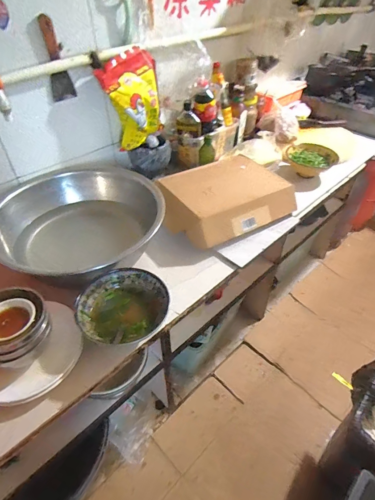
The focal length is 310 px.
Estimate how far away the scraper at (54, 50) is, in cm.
84.5
